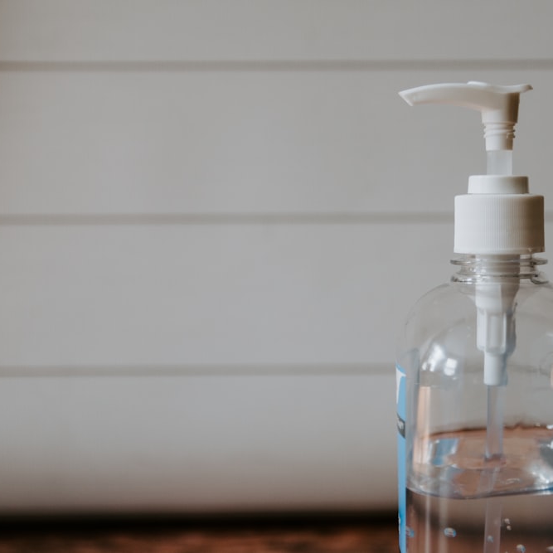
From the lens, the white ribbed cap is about 39.5cm away.
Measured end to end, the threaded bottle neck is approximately 3.6cm.
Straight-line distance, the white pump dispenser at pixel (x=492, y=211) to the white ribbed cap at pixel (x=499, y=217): 0.4cm.
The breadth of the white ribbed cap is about 3.1cm.
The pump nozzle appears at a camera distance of 39.6cm.
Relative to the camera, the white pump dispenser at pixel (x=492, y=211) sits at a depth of 39.5cm.
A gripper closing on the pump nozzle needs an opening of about 4.1cm.
